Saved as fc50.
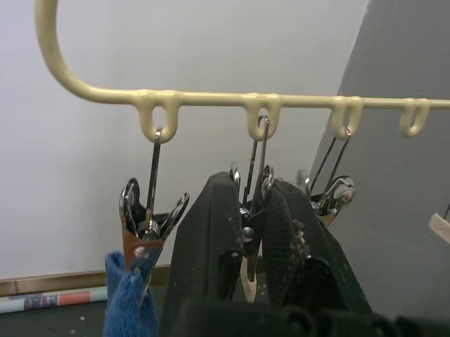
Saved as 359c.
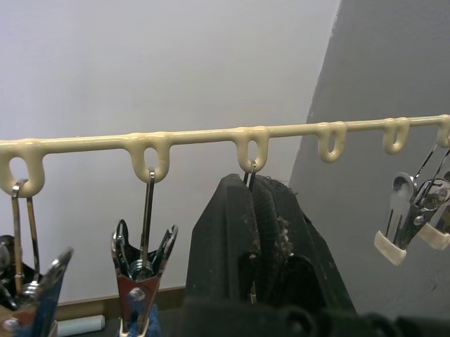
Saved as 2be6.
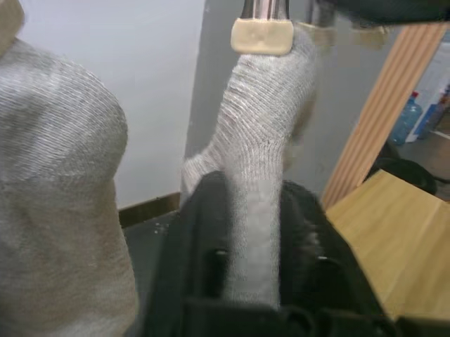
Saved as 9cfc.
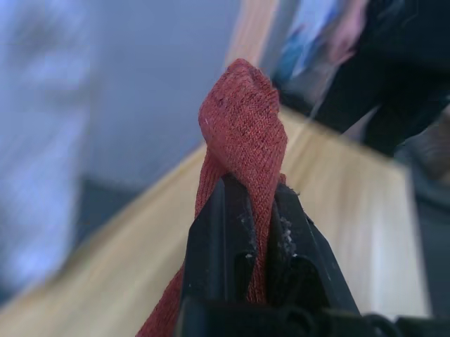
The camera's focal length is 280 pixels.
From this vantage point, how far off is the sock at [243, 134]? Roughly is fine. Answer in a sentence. The distance from the camera to the sock at [243, 134] is 8cm.
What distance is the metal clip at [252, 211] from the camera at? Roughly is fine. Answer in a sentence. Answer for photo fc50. The range from the camera to the metal clip at [252, 211] is 10cm.
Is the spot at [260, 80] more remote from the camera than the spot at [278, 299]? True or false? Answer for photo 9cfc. True
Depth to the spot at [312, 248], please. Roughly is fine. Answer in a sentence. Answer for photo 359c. The distance between the lens and the spot at [312, 248] is 7cm.
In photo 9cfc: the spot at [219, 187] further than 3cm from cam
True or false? True
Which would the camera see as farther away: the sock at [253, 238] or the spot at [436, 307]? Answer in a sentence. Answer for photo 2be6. Of the sock at [253, 238] and the spot at [436, 307], the one sitting further away is the spot at [436, 307].
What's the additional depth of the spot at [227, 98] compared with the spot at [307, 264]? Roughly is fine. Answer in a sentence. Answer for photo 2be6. From the viewpoint, the spot at [227, 98] is farther than the spot at [307, 264] by approximately 3cm.
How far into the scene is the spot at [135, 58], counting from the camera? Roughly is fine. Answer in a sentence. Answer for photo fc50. Measured from the camera, the spot at [135, 58] is 52cm away.
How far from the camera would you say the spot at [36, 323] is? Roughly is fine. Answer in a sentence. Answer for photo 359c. The depth of the spot at [36, 323] is 12cm.
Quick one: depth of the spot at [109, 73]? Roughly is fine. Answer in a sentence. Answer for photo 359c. The z-distance from the camera to the spot at [109, 73] is 51cm.
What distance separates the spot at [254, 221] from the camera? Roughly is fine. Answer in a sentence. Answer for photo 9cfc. Looking through the camera, the spot at [254, 221] is about 7cm away.
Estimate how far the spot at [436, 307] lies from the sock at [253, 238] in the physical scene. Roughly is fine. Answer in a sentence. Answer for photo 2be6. A straight line from the sock at [253, 238] to the spot at [436, 307] would be 32cm long.
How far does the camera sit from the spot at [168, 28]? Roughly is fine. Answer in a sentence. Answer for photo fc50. The distance between the lens and the spot at [168, 28] is 51cm.
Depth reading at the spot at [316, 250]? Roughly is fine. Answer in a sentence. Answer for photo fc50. The camera is separated from the spot at [316, 250] by 6cm.
